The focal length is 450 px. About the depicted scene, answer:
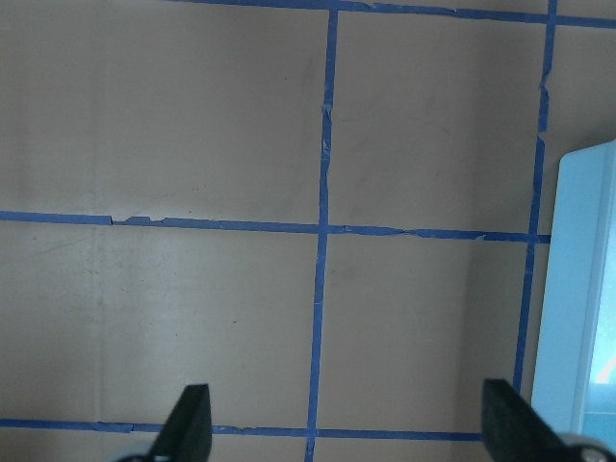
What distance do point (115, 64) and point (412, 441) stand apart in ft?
1.775

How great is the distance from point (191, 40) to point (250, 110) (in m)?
0.095

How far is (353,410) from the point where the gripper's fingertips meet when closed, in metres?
0.396

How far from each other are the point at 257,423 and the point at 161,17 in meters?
0.462

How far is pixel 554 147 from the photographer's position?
19.60 inches

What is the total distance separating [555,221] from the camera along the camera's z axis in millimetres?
500

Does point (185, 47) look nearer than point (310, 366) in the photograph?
Yes

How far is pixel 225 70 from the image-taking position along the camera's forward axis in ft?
1.571

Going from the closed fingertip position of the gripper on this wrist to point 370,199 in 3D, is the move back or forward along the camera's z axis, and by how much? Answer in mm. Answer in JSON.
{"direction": "forward", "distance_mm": 338}

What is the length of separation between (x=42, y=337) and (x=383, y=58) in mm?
489

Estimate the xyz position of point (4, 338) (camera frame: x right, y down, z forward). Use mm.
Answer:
(-345, 121, 503)

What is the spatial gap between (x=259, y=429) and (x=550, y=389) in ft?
1.076

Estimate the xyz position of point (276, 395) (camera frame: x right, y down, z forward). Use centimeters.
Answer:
(-3.9, 19.0, 51.9)

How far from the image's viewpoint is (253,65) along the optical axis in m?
0.479

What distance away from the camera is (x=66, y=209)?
489mm

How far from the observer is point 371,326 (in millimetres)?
514

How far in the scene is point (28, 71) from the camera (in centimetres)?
47.3

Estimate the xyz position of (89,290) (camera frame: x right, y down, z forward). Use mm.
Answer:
(-246, 66, 500)

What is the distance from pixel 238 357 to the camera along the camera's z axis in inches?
20.20

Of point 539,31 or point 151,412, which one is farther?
point 151,412

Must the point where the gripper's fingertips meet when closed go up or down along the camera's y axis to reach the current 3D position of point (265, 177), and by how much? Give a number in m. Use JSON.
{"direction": "up", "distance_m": 0.116}

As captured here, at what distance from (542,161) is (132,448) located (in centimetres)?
57.3

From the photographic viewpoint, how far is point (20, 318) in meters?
0.501

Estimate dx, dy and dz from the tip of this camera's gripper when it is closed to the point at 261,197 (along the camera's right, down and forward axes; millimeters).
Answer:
(-66, -94, 335)
